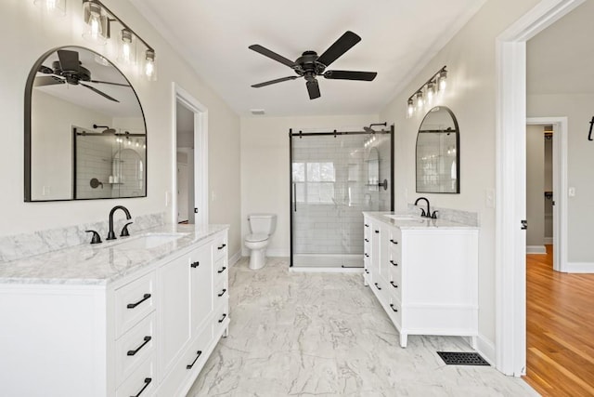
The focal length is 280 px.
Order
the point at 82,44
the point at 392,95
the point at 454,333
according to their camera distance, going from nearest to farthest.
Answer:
the point at 82,44 → the point at 454,333 → the point at 392,95

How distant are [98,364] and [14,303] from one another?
0.35 meters

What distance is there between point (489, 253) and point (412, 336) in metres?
0.89

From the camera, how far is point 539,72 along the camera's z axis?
313cm

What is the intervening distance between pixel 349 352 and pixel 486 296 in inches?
40.8

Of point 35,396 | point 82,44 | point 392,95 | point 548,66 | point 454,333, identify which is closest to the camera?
point 35,396

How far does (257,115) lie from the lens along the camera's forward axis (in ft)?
15.8

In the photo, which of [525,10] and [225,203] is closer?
[525,10]

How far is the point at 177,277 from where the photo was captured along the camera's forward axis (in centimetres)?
143

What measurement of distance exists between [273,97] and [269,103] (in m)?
0.29

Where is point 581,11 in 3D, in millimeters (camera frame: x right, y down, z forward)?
(2055, -1348, 2039)

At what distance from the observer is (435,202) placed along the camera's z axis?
2.75 m

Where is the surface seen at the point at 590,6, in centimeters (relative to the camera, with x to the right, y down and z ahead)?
(207, -135, 199)

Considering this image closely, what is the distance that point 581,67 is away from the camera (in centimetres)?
300

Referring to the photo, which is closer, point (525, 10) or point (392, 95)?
point (525, 10)

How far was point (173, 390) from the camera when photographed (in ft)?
4.50

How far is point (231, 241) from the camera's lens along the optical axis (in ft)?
14.3

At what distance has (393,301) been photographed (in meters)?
2.31

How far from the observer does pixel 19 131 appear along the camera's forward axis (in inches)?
47.0

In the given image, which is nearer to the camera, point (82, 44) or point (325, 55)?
point (82, 44)

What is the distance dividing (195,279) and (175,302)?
244 millimetres

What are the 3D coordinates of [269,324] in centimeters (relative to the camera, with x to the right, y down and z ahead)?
(-24, 109, 244)

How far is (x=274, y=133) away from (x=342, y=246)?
227cm
